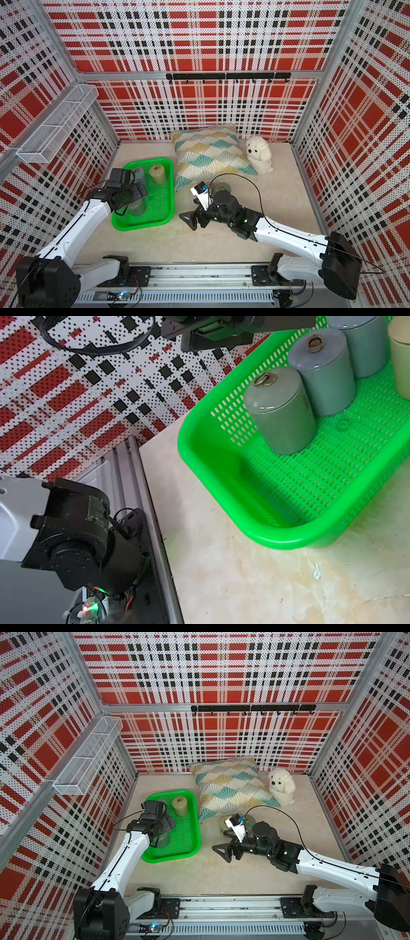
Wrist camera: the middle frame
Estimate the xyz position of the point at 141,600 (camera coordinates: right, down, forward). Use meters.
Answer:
(-0.074, 0.151, 0.398)

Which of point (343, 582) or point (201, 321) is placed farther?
point (343, 582)

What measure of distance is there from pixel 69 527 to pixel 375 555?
1.010 feet

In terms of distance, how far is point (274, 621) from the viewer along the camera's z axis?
0.30 m

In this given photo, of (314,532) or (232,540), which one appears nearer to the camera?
(314,532)

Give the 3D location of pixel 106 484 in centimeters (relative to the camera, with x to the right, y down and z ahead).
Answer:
(-17.5, 2.4, 60.5)

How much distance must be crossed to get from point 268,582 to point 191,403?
0.43m

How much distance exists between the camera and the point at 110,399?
0.61 meters

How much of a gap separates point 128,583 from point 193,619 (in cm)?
9.9

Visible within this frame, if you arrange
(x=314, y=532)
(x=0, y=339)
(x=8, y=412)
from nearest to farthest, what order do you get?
(x=314, y=532) → (x=0, y=339) → (x=8, y=412)

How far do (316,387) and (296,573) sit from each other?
223 mm

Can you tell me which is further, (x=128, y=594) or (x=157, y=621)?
(x=128, y=594)

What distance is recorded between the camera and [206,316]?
220 mm

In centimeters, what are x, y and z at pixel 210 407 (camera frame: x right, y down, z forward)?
(1.2, -8.0, 41.4)

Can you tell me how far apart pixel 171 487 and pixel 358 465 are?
0.972ft

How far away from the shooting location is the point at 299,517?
34.5 cm

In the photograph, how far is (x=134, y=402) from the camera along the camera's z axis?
62.6 cm

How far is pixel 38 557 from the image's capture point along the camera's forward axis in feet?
1.10

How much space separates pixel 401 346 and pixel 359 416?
10.2 centimetres

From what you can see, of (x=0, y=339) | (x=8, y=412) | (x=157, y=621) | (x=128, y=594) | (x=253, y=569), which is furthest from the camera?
(x=8, y=412)

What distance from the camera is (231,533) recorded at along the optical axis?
0.39m

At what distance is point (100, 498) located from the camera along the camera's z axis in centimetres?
38.1

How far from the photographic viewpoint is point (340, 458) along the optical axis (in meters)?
0.36
